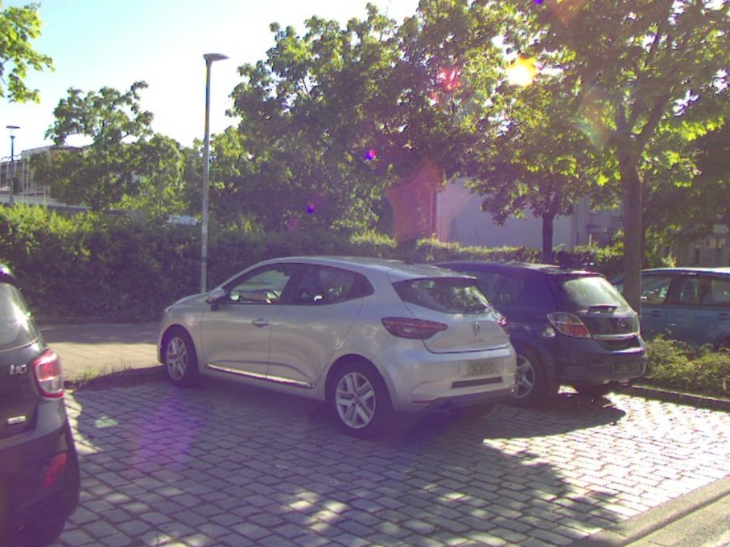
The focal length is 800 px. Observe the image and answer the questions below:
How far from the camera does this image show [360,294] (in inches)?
274

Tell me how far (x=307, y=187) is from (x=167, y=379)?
3423 centimetres

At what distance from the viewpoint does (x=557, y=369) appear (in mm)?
8301

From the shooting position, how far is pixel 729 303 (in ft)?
38.3

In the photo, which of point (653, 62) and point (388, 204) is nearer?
point (653, 62)

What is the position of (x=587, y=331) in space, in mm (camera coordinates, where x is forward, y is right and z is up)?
(8405, 2170, -555)

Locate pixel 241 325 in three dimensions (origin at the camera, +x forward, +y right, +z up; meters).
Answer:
(7.68, -1.22, -0.49)

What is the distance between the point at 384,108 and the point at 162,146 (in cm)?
1481

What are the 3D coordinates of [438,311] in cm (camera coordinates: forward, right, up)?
(664, 57, -30)

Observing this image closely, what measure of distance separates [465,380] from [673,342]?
5.01 meters

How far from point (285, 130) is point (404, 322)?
50.9 ft

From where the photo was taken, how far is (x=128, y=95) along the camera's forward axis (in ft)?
106

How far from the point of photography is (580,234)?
1563 inches

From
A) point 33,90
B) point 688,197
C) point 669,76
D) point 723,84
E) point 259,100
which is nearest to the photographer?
point 669,76

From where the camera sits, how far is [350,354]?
22.9 ft

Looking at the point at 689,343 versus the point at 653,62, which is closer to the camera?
the point at 653,62

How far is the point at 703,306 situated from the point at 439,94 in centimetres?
923

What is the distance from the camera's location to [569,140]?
11044 mm

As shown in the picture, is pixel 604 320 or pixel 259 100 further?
pixel 259 100

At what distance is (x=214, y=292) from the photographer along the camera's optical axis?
787cm

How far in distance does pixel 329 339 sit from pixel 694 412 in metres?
4.21

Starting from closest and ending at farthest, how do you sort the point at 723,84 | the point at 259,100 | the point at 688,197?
the point at 723,84 → the point at 259,100 → the point at 688,197

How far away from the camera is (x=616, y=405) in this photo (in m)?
8.94
